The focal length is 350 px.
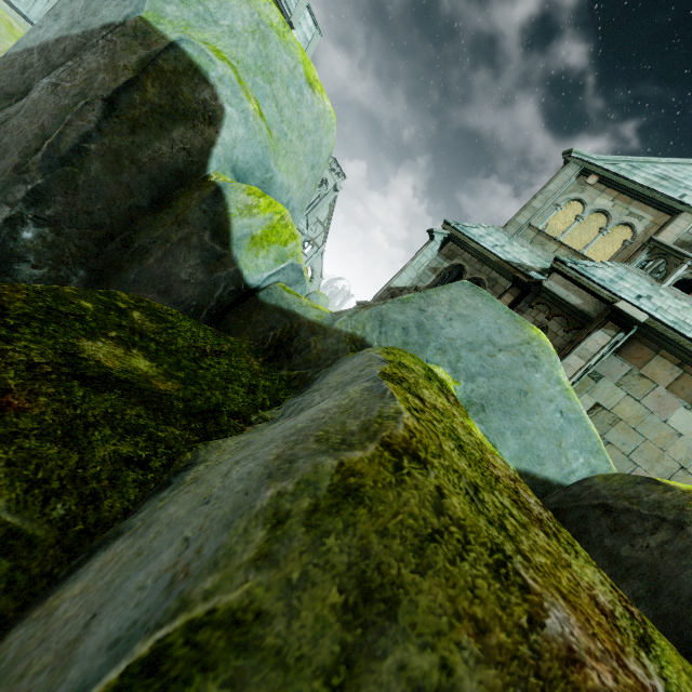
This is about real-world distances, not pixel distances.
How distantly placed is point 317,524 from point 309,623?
123 millimetres

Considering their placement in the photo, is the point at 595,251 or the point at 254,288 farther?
the point at 595,251

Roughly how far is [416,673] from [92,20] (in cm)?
413

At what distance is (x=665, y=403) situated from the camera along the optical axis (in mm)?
8562

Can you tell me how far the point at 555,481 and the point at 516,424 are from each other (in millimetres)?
414

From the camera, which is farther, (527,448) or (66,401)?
(527,448)

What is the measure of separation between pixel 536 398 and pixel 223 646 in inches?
92.2

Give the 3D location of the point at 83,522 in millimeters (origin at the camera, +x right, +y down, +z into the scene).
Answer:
(-592, 399, 781)

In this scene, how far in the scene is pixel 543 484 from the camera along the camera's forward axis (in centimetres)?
215

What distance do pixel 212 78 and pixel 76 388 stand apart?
2.61 metres

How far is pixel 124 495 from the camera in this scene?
89 centimetres

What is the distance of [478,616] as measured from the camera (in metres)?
0.51

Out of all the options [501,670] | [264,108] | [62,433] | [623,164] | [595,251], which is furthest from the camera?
[595,251]

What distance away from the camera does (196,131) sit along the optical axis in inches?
103

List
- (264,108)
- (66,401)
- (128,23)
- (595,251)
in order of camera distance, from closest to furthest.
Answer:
1. (66,401)
2. (128,23)
3. (264,108)
4. (595,251)

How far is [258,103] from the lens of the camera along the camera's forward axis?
9.80 feet

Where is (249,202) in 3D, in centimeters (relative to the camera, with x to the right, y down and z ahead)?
(-77, -114, 274)

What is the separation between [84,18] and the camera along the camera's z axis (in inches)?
105

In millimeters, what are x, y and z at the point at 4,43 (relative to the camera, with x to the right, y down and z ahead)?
(-29024, -25712, 29438)

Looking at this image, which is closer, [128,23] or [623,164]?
[128,23]

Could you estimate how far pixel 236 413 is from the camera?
1.58 meters

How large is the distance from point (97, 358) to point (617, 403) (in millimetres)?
11139

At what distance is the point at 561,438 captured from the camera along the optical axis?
2.24 m
